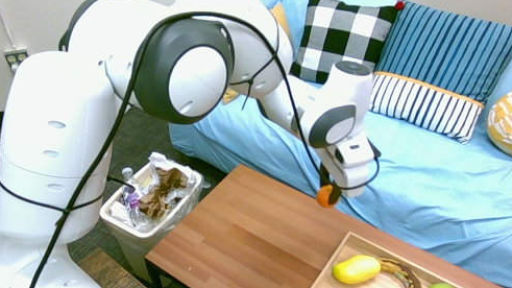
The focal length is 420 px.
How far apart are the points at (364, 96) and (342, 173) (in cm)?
17.8
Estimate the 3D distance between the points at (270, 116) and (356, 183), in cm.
22.8
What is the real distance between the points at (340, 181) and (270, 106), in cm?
23.9
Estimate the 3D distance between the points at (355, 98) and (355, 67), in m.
0.061
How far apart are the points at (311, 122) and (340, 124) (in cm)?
5.3
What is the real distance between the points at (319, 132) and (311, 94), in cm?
7.9
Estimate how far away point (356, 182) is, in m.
0.873
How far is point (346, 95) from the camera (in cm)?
76.7
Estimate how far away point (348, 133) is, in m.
0.796
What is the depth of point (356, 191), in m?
0.891
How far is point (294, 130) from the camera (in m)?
0.799
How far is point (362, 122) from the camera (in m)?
0.850
